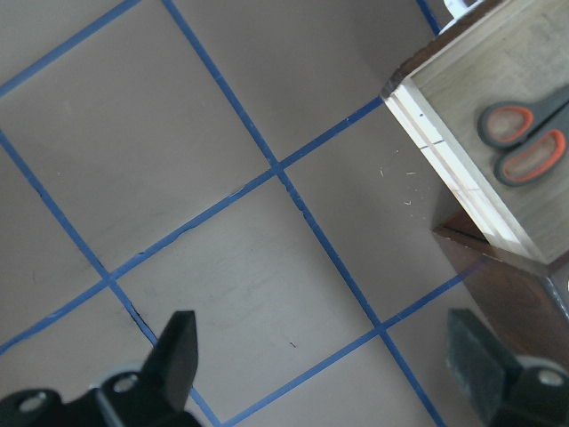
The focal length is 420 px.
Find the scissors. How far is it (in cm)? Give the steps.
Position in the image: (534, 128)
Endpoints: (521, 102), (539, 178)
Size in the image = sqrt((539 - 521)**2 + (178 - 102)**2) = 78 px
Actual size ~ 6.8 cm
Distance from the camera = focal length * actual size / size in the image = 420 * 6.8 / 78 = 36.6 cm
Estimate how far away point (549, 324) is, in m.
0.346
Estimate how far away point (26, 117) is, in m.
0.458
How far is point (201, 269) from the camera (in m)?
0.495
